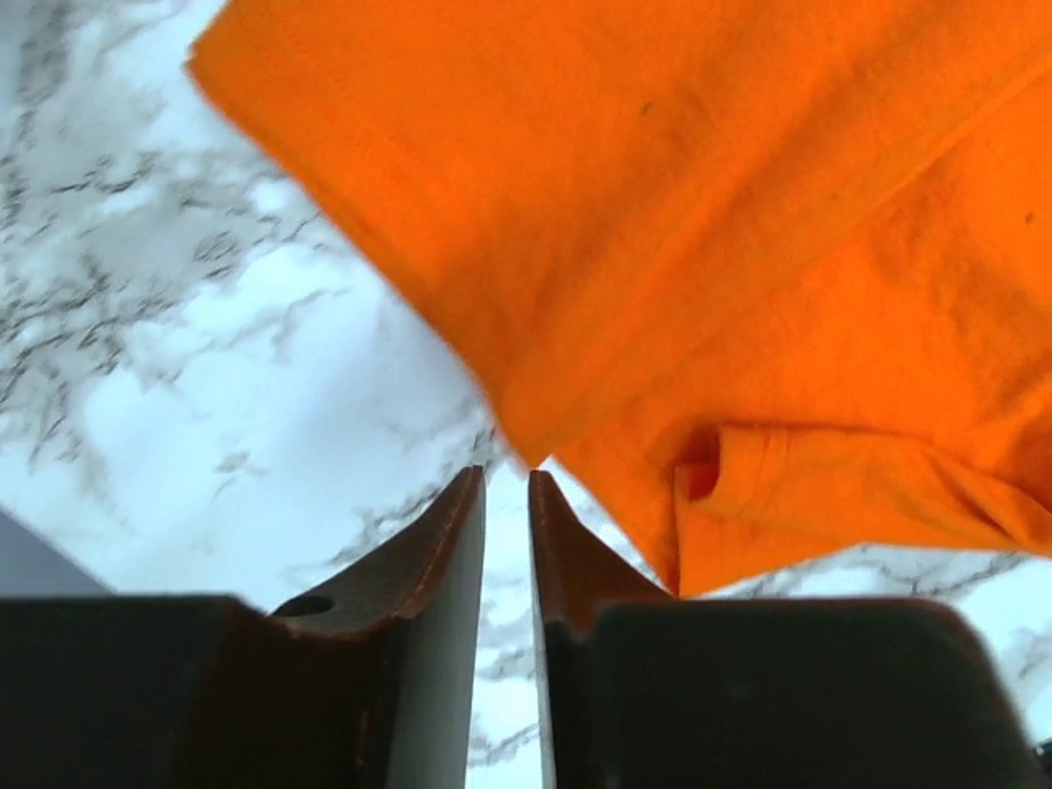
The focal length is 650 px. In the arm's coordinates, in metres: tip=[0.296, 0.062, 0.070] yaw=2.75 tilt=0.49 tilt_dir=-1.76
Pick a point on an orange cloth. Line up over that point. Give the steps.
Orange cloth: at (725, 242)
Where the gripper would land: (525, 405)
Error right in the picture ≈ 0.054 m
Error up in the picture ≈ 0.048 m
Picture right, in the arm's axes = (cos(yaw), sin(yaw)) = (cos(2.75), sin(2.75)) = (-0.924, 0.382)
Picture up, in the arm's axes = (-sin(yaw), cos(yaw)) = (-0.382, -0.924)
Move = error right × picture right + error up × picture up = 0.054 × (-0.924, 0.382) + 0.048 × (-0.382, -0.924) = (-0.068, -0.024) m
Target = tip + move = (0.296, 0.062) + (-0.068, -0.024) = (0.228, 0.038) m
Distance to move = √((-0.068)² + (-0.024)²) = 0.072 m
Lined up already (within 0.02 m)? 0.072 ≥ 0.02, so no
